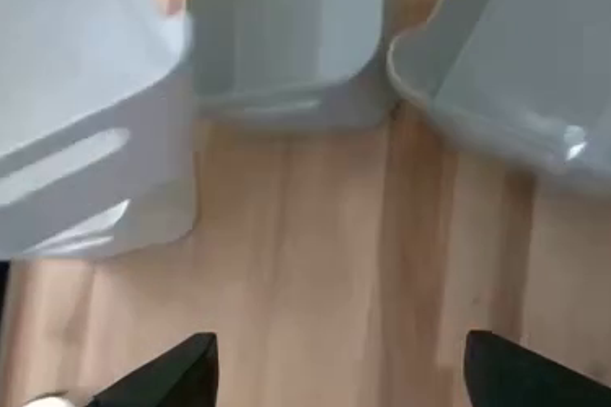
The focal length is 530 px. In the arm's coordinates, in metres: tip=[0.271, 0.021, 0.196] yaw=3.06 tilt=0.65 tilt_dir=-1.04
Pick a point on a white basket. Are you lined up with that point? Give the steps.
White basket: at (577, 67)
Going straight down, the gripper lands at: (467, 356)
Error right in the image ≈ 0.070 m
Error up in the image ≈ 0.159 m
Image right, in the arm's axes = (cos(yaw), sin(yaw)) = (cos(3.06), sin(3.06)) = (-0.997, 0.082)
Image up, in the arm's axes = (-sin(yaw), cos(yaw)) = (-0.082, -0.997)
Move = error right * image right + error up * image up = 0.070 * (-0.997, 0.082) + 0.159 * (-0.082, -0.997) = (-0.083, -0.153) m
Goal = tip + move = (0.271, 0.021) + (-0.083, -0.153) = (0.188, -0.132) m
Distance to move = sqrt((-0.083)^2 + (-0.153)^2) = 0.174 m
Lined up (within 0.02 m)? 0.174 >= 0.02, so no
